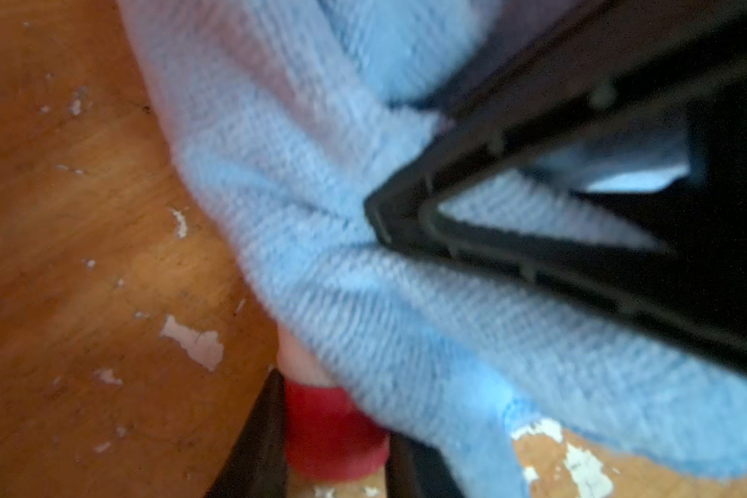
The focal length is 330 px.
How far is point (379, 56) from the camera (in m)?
0.06
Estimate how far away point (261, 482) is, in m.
0.06
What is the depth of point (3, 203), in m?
0.09
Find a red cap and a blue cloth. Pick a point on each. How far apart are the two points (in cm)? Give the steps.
Red cap: at (337, 446), depth ≈ 7.7 cm
Blue cloth: at (297, 19), depth ≈ 5.9 cm
Difference in the image plane ≈ 8.3 cm
Depth difference = 7.7 - 5.9 = 1.8 cm
Straight-line distance = √(difference in the image plane² + depth difference²) = √(8.3² + 1.8²) = 8.5 cm
